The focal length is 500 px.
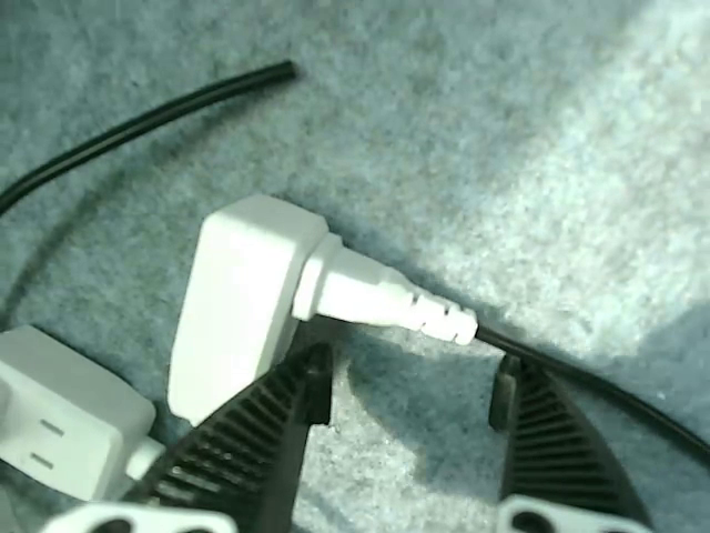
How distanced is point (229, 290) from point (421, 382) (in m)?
0.06

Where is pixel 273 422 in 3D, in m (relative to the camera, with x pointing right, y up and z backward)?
(-0.018, -0.030, -0.096)

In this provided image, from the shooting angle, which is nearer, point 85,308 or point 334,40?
point 334,40

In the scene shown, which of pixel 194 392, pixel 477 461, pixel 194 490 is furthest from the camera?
pixel 477 461

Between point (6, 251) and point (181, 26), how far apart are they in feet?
0.27

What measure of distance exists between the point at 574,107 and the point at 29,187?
0.12 metres

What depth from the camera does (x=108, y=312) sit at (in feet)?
0.46

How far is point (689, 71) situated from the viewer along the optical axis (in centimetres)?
9.8

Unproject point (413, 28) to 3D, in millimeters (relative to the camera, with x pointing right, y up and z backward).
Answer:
(10, 51, -107)

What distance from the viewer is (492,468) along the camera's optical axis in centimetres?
12.8

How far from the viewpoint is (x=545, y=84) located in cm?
10.4

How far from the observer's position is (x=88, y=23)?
0.12 m

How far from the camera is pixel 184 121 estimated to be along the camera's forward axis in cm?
12.3

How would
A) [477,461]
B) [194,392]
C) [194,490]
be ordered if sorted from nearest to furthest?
1. [194,490]
2. [194,392]
3. [477,461]

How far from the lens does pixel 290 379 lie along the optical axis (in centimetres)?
10.7

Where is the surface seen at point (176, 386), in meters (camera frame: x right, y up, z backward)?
(-0.041, -0.026, -0.107)

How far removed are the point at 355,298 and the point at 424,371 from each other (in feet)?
0.11

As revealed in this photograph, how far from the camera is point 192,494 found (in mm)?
80

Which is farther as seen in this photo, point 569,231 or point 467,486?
point 467,486

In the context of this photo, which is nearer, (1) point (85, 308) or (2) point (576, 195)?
(2) point (576, 195)

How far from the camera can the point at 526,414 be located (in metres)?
0.10

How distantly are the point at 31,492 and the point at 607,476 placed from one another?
17.8 cm
